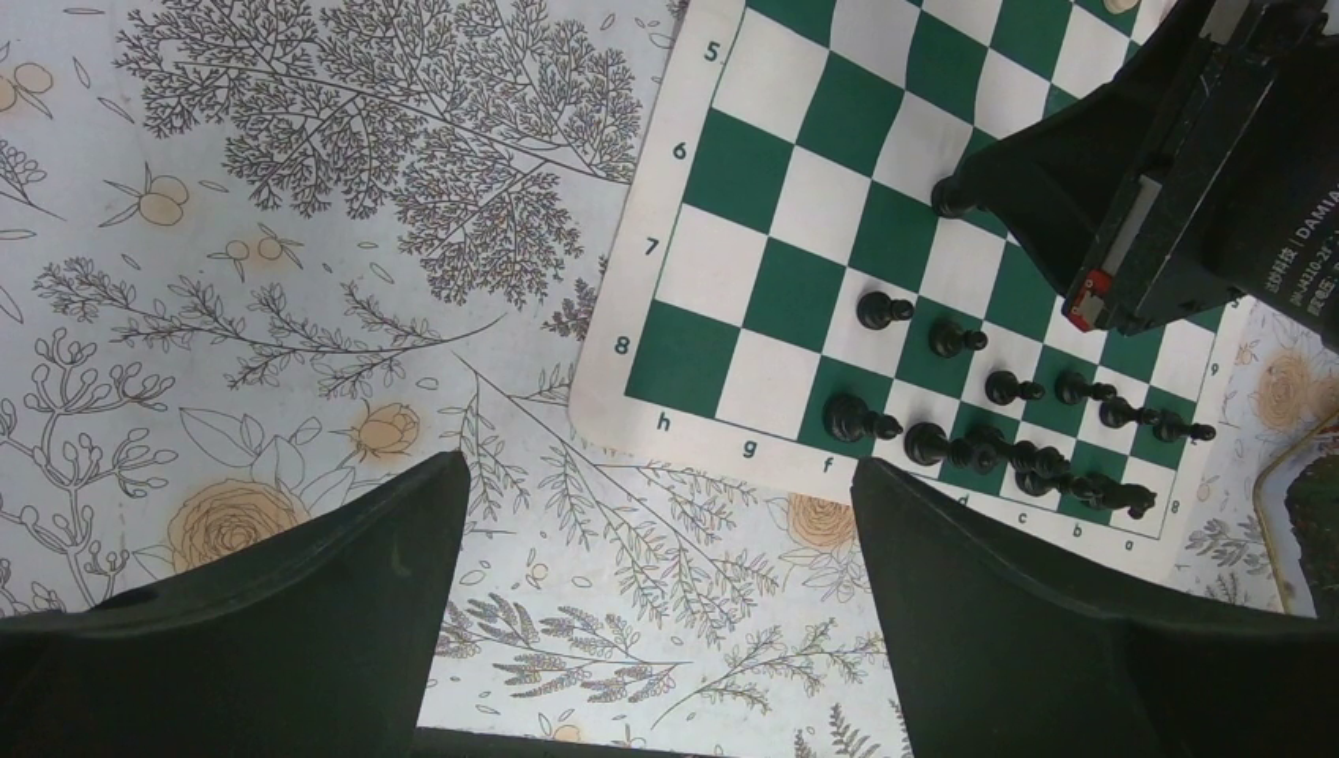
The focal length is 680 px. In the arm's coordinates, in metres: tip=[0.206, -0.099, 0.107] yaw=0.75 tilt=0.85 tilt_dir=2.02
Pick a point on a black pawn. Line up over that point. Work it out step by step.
Black pawn: at (880, 308)
Spot straight below the gripper: (575, 417)
Offset right in the image ≈ 0.122 m
Offset up in the image ≈ 0.040 m
Image right, in the arm's axes = (cos(yaw), sin(yaw)) = (cos(0.75), sin(0.75)) = (0.732, 0.682)
Image up, in the arm's axes = (-sin(yaw), cos(yaw)) = (-0.682, 0.732)
Move = offset right × image right + offset up × image up = 0.122 × (0.732, 0.682) + 0.040 × (-0.682, 0.732) = (0.062, 0.112) m
Target = tip + move = (0.206, -0.099) + (0.062, 0.112) = (0.268, 0.013) m
Length of the move = √(0.062² + 0.112²) = 0.128 m
Lined up already (within 0.02 m)? 0.128 ≥ 0.02, so no
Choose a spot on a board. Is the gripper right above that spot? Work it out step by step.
Board: at (829, 101)
Spot straight below the gripper: (575, 417)
Offset right in the image ≈ 0.100 m
Offset up in the image ≈ 0.121 m
Image right, in the arm's axes = (cos(yaw), sin(yaw)) = (cos(0.75), sin(0.75)) = (0.732, 0.682)
Image up, in the arm's axes = (-sin(yaw), cos(yaw)) = (-0.682, 0.732)
Move = offset right × image right + offset up × image up = 0.100 × (0.732, 0.682) + 0.121 × (-0.682, 0.732) = (-0.009, 0.157) m
Target = tip + move = (0.206, -0.099) + (-0.009, 0.157) = (0.197, 0.058) m
Length of the move = √((-0.009)² + 0.157²) = 0.157 m
Lined up (within 0.02 m)? 0.157 ≥ 0.02, so no
